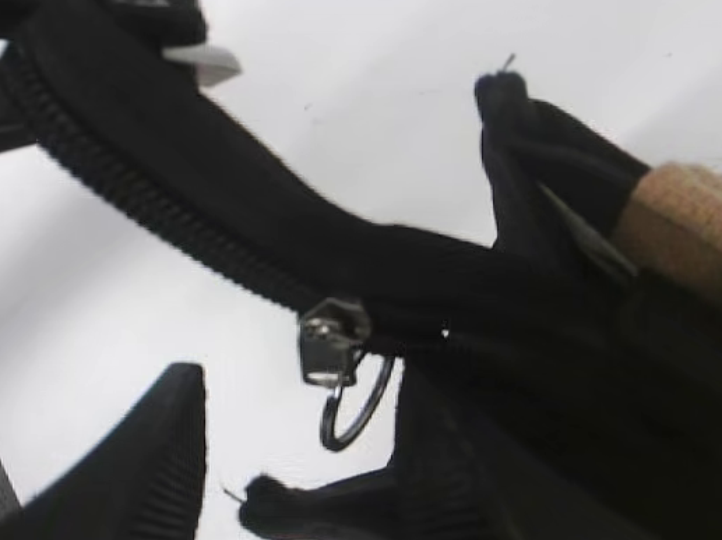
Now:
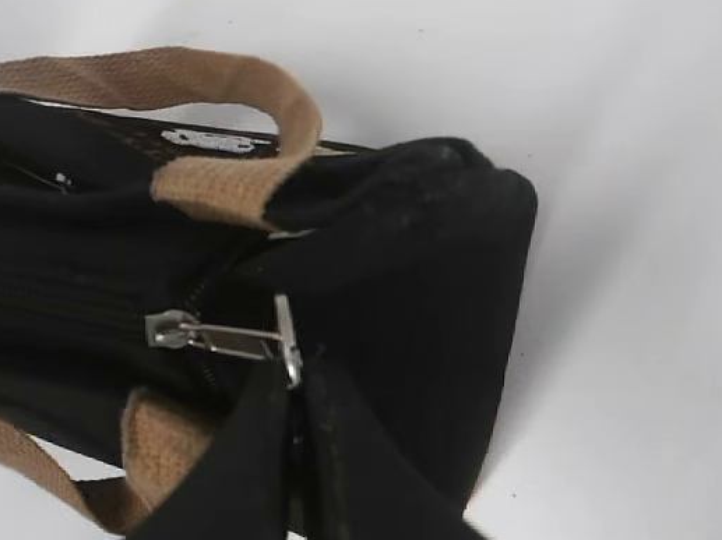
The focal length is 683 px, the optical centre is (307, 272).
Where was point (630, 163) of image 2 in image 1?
out of view
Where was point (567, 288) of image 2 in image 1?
out of view
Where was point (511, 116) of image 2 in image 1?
out of view
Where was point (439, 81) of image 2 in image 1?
out of view
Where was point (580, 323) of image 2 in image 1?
out of view
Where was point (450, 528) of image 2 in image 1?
on the gripper
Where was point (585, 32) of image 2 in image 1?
out of view
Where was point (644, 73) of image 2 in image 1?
out of view
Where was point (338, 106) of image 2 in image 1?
out of view
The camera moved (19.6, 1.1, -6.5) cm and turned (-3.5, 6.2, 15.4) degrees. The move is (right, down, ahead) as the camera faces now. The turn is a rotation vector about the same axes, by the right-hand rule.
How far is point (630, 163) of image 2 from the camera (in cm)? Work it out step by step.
In image 1: out of view, so can't triangulate
Depth by eye ≈ 28.8 cm
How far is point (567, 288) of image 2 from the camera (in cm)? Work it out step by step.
In image 1: out of view, so can't triangulate
Depth by eye ≈ 29.2 cm
